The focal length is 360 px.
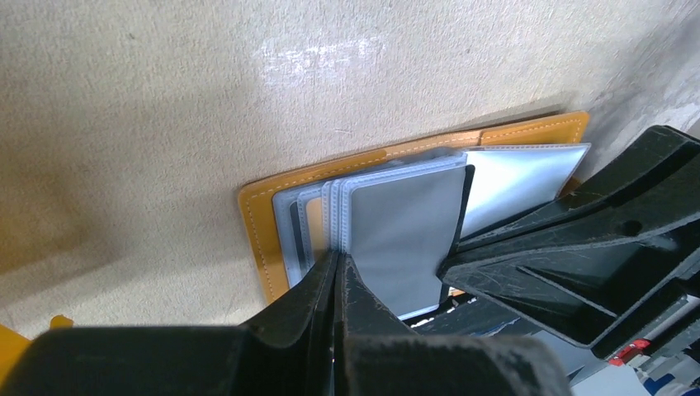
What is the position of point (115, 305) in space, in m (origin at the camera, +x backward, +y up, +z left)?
(-0.133, -0.039, 0.091)

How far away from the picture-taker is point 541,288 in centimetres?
17.3

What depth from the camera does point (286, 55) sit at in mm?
102

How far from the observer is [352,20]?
0.10 m

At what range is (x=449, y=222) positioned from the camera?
0.16m

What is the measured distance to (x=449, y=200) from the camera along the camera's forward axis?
0.502 ft

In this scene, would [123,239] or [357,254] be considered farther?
[357,254]

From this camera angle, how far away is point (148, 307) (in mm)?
140

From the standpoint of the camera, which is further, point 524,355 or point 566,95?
point 566,95

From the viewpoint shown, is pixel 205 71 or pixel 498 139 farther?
pixel 498 139

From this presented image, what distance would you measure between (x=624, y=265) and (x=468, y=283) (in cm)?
7.1

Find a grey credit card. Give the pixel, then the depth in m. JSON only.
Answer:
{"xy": [404, 235], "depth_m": 0.155}

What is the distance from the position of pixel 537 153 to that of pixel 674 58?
0.10 metres

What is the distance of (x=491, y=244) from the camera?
16.9 centimetres

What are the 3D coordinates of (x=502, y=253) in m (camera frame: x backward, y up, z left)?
(-0.162, -0.024, -0.067)

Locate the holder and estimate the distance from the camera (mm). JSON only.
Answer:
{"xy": [257, 223], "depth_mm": 132}

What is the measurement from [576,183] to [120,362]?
0.720 feet

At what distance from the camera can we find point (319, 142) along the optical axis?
125 mm

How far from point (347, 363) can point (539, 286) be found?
6.72 inches
